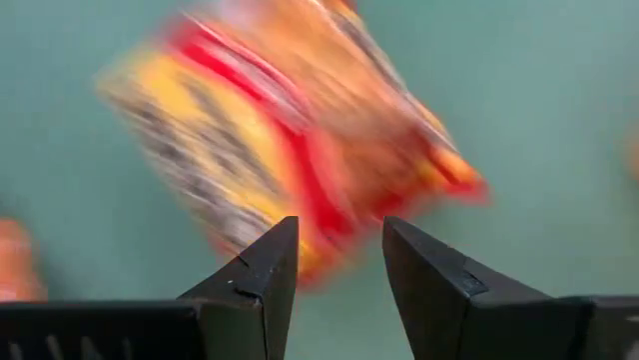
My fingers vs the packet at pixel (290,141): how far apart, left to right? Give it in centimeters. Left 2.3 centimeters.
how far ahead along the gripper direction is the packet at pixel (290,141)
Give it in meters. Roughly 0.048 meters.
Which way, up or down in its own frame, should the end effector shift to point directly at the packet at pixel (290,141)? Up.
